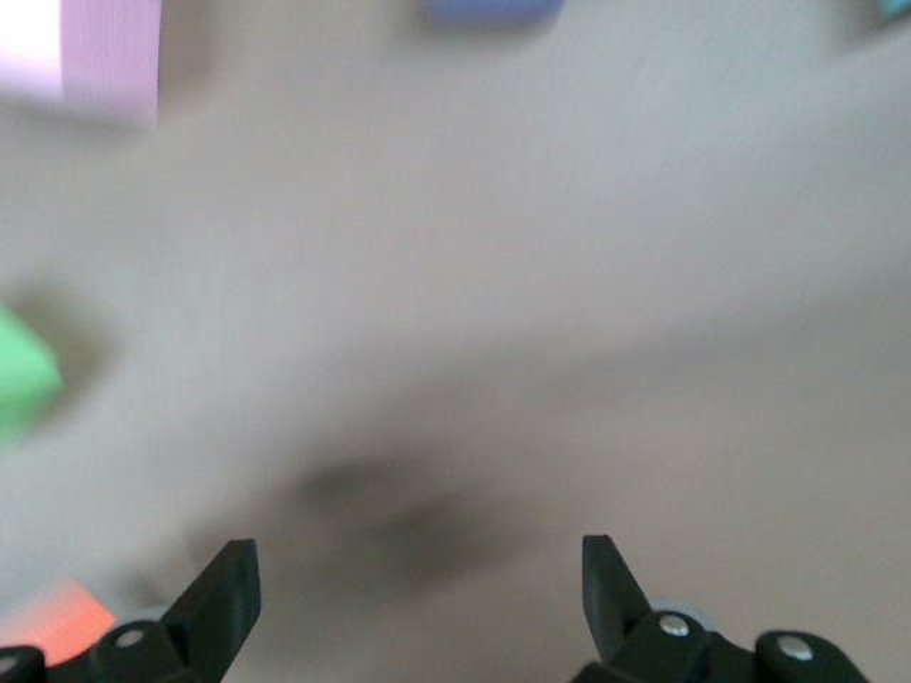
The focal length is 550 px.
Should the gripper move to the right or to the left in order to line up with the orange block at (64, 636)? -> Left
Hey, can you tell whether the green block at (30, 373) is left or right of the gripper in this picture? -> Left
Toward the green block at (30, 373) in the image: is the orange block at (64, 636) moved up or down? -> Up
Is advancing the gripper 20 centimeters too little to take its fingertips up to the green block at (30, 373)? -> No
